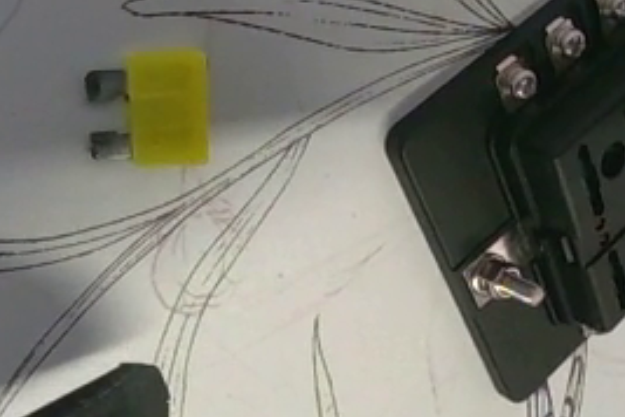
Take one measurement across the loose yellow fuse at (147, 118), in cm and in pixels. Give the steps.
True size: about 1.8 cm
Opposite edges: (147, 52), (147, 167)
Apparent size = 167 - 52 = 115 px
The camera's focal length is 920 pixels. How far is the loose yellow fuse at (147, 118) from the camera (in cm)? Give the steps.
Depth = focal length * true size / apparent size = 920 * 1.8 / 115 = 14.4 cm
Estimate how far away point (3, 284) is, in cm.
14.4
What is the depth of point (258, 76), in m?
0.16
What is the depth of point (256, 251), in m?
0.17
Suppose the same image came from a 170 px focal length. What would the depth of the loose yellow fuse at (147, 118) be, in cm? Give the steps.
Depth = focal length * true size / apparent size = 170 * 1.8 / 115 = 2.7 cm
